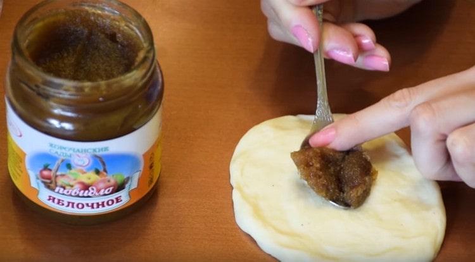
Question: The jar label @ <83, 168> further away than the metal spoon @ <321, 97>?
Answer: no

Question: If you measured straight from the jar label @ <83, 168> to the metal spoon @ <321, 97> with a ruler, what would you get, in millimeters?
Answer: about 152 millimeters

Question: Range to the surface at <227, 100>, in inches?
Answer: about 22.4 inches

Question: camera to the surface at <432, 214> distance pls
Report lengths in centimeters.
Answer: about 52.1 centimeters

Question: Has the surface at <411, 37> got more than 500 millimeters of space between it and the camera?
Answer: yes

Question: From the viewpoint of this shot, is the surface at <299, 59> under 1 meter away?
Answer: yes

